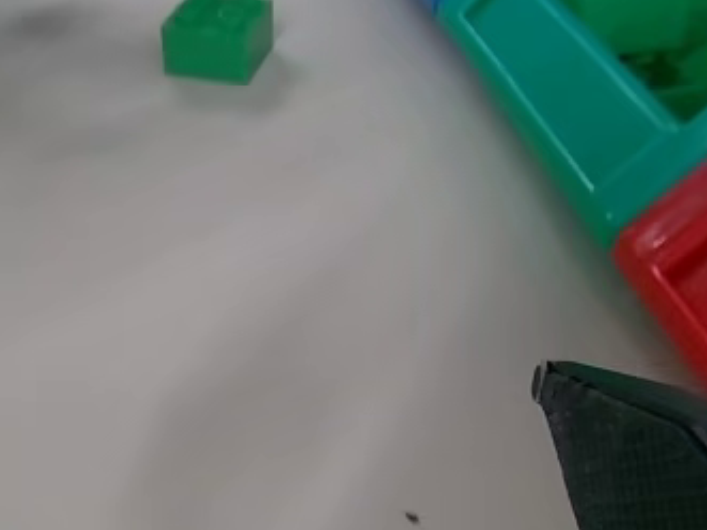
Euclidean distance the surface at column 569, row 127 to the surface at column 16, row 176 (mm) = 171
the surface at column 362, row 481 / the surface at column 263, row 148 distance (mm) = 135
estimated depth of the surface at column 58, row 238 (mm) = 248
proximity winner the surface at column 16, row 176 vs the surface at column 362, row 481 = surface at column 362, row 481
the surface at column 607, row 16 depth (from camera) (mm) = 253
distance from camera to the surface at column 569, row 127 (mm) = 223
